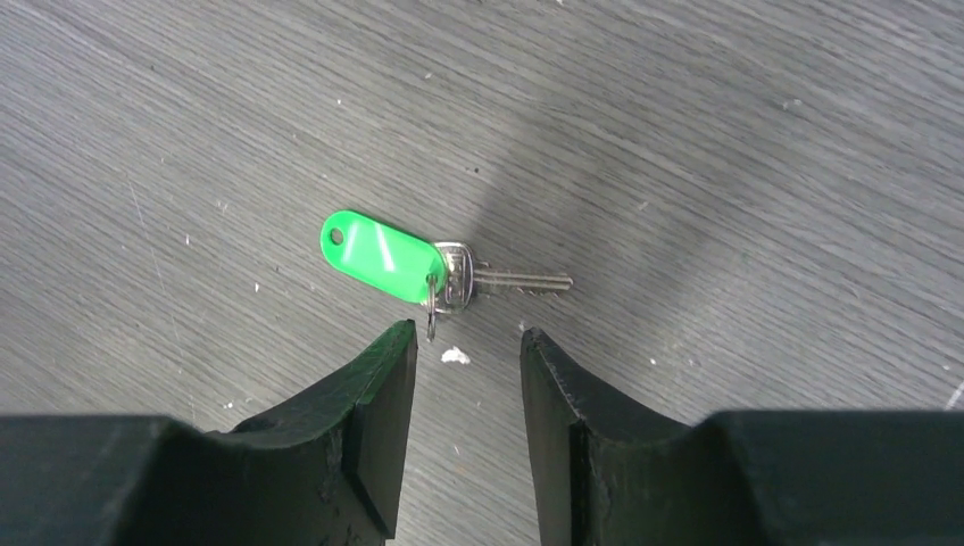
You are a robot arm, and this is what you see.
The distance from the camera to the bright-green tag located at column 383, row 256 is 17 centimeters.
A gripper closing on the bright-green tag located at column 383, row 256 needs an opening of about 2 centimeters.
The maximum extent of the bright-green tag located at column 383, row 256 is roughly 5 centimeters.
